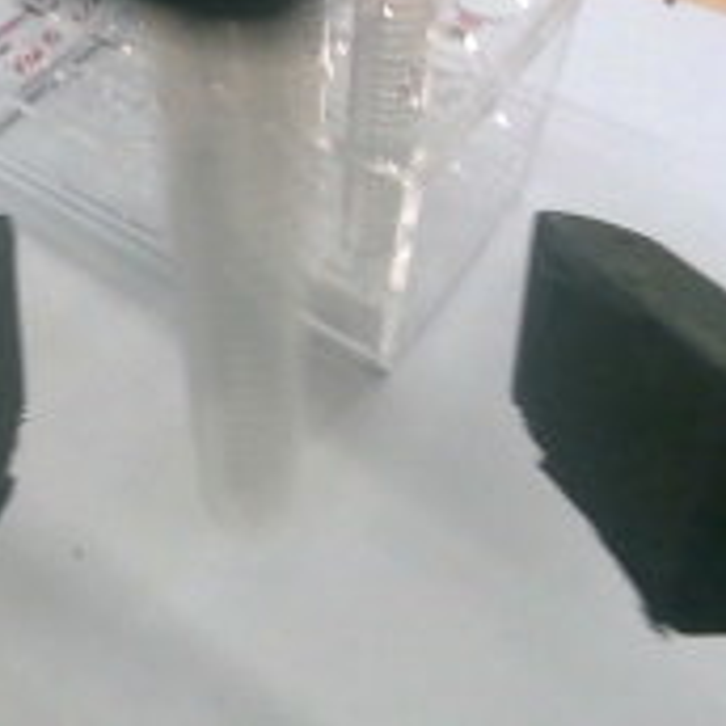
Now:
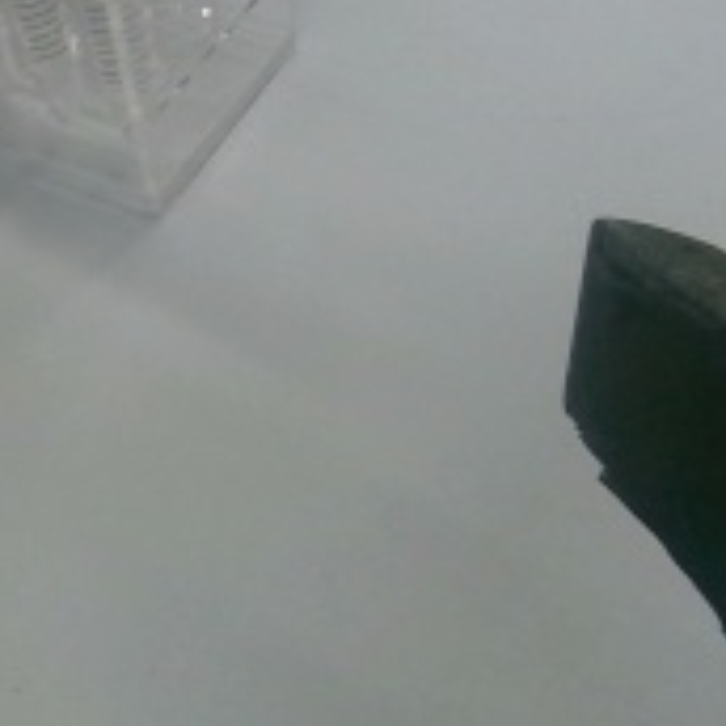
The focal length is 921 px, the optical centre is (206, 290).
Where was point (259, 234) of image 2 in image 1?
[490, 409]
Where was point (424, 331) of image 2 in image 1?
hidden
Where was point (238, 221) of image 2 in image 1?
[467, 391]
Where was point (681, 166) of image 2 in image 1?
out of view
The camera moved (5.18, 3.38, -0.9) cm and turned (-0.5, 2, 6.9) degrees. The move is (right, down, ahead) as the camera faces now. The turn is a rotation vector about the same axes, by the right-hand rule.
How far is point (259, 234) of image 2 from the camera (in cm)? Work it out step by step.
Same point in image 1: (490, 409)
Lens distortion: small
Corrected for the turn = (490, 409) rotated by (0.5, -2, -6.9) degrees = (467, 367)
Shift in x = 467 - 259 = 208 px
Pixels from centre = 467 - 206 = 261 px
Depth = (focal length * move right - pixels from centre * move ahead) / shift = (921 * 5.18 - 261 * (-0.9)) / 208 = (4770.78 - (-234.9)) / 208 = 5005.68 / 208 = 24.1 cm
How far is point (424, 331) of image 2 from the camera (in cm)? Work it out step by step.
Same point in image 1: hidden, so can't triangulate
Estimated depth: about 21.8 cm
